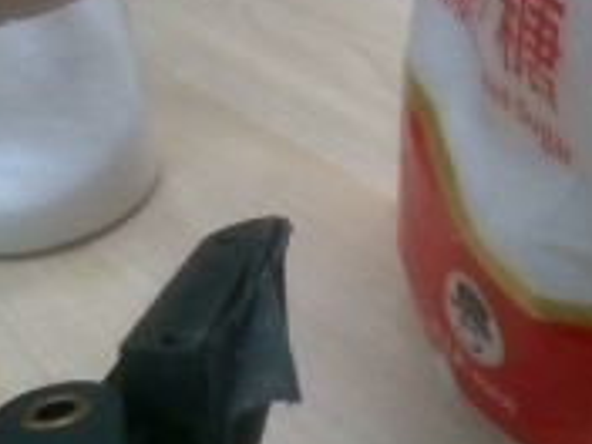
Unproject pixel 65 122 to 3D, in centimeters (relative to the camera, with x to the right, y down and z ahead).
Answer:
(-6.3, -2.8, 21.5)

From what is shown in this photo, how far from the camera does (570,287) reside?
0.411ft

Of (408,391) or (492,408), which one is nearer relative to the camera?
(492,408)

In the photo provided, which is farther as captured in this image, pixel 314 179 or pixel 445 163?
pixel 314 179

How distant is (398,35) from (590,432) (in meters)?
0.220

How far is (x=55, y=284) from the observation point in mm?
227

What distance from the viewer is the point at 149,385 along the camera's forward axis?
7.2cm

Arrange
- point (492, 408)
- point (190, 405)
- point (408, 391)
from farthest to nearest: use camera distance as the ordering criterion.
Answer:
1. point (408, 391)
2. point (492, 408)
3. point (190, 405)

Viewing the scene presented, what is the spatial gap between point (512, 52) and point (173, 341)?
7.1 centimetres

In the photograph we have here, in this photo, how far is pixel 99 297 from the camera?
0.728 ft

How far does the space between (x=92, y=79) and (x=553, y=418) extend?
152 millimetres

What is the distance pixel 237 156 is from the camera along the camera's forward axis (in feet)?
0.877

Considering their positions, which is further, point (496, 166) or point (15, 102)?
point (15, 102)

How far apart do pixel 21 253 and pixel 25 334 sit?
3.3cm

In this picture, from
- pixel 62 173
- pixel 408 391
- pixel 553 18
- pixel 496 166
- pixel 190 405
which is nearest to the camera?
pixel 190 405

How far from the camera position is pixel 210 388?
2.82 inches

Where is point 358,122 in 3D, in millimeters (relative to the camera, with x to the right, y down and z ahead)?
(24, -38, 278)

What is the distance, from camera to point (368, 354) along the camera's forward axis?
200 millimetres

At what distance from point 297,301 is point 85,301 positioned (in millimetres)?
60

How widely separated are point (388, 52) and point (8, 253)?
0.558 ft

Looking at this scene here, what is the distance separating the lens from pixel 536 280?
130 millimetres

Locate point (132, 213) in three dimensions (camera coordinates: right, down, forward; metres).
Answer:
(-0.052, -0.003, 0.248)

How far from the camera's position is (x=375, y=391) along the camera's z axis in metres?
0.191
